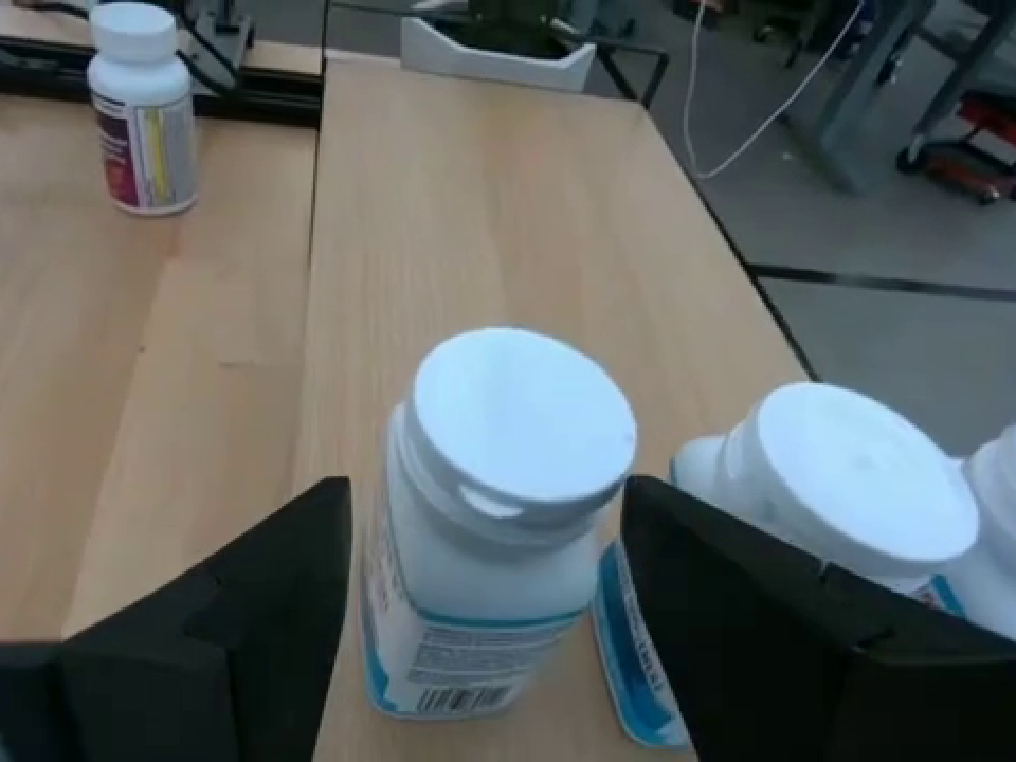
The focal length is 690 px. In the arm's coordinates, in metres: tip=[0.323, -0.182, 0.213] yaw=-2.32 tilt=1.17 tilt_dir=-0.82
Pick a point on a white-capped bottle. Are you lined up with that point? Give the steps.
White-capped bottle: pixel (504, 528)
Going straight down, the gripper lands at: (485, 502)
Gap right in the picture: about 0.002 m
Gap up in the picture: about -0.006 m
Picture right, in the arm's axes = (cos(yaw), sin(yaw)) = (cos(-2.32), sin(-2.32)) = (-0.681, -0.732)
Picture up, in the arm's axes = (-sin(yaw), cos(yaw)) = (0.732, -0.681)
Move = gap right * picture right + gap up * picture up = 0.002 * (-0.681, -0.732) + (-0.006) * (0.732, -0.681) = (-0.006, 0.003) m
Goal = tip + move = (0.323, -0.182) + (-0.006, 0.003) = (0.317, -0.179) m
Distance to move = sqrt((-0.006)^2 + 0.003^2) = 0.007 m
Lined up (within 0.02 m)? 0.007 < 0.02, so yes
